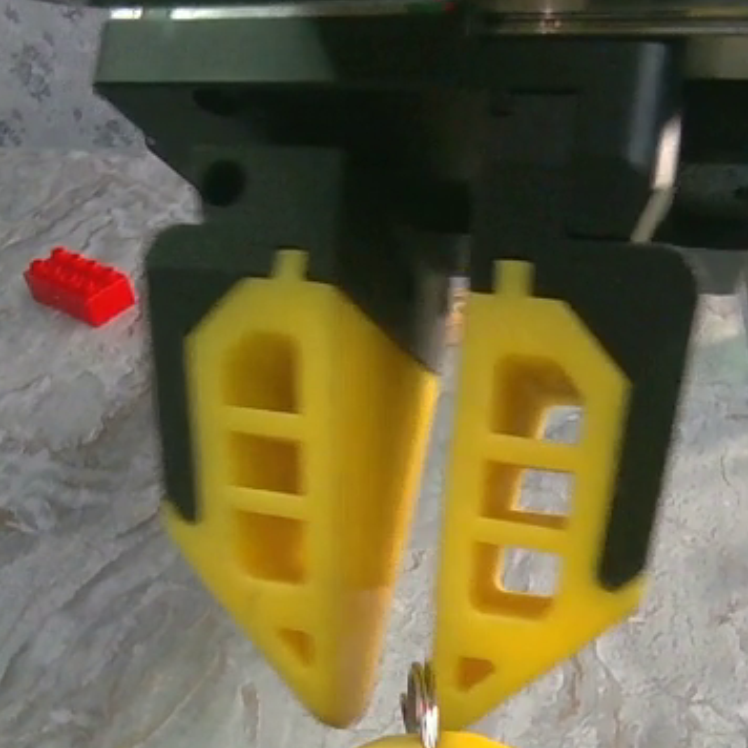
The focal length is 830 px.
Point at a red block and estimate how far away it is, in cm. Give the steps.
Position in the image: (64, 282)
Opposite edges: (31, 265), (127, 308)
Size in the image = √((127 − 31)² + (308 − 265)²) = 105 px
Physical size ≈ 6.6 cm
Depth = focal length × physical size / size in the image = 830 × 6.6 / 105 = 52.2 cm
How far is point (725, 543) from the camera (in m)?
0.339
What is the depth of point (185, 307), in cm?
10.4
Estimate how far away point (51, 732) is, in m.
0.300
